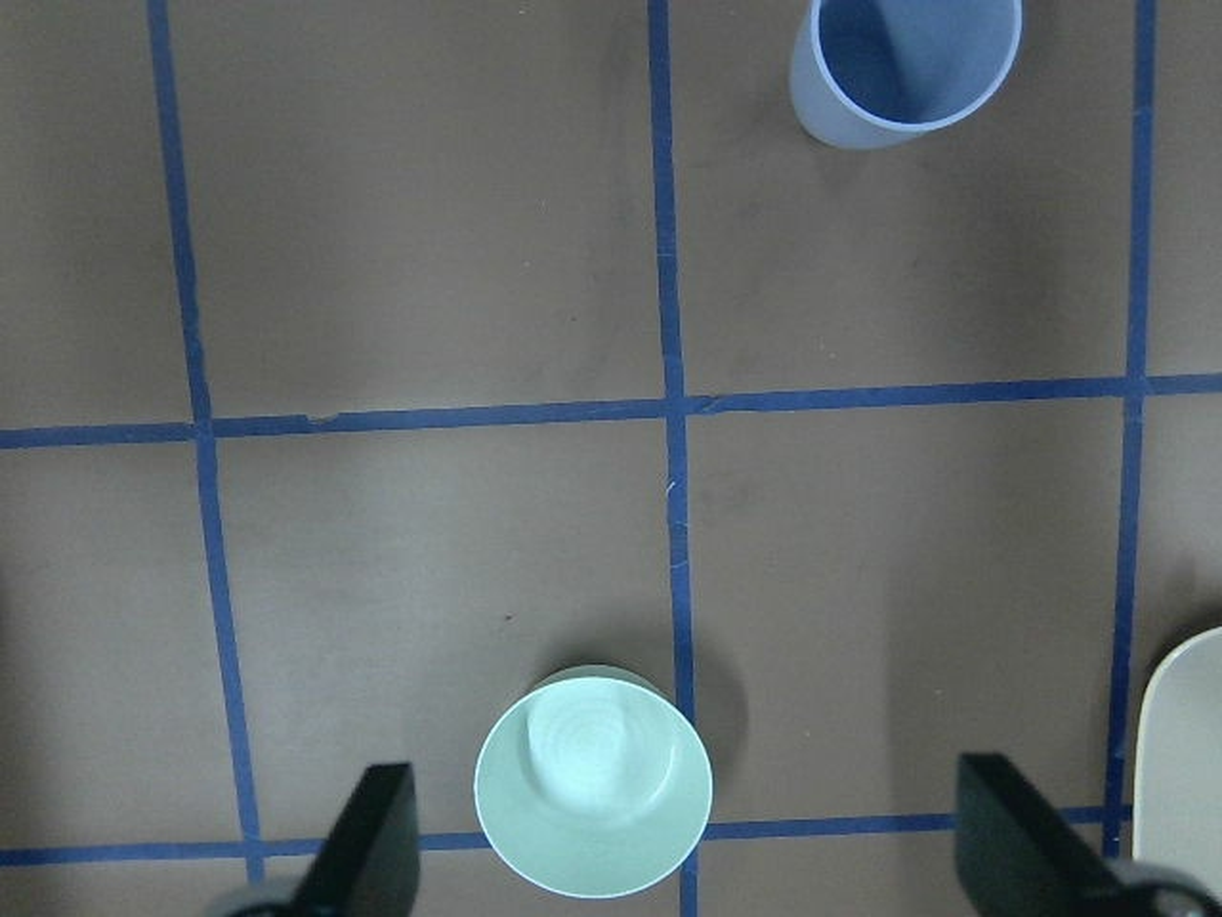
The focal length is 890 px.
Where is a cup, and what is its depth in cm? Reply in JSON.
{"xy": [592, 768], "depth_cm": 48.6}
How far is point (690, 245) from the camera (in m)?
0.44
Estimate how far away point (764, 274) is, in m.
0.45
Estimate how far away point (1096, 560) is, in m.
0.47
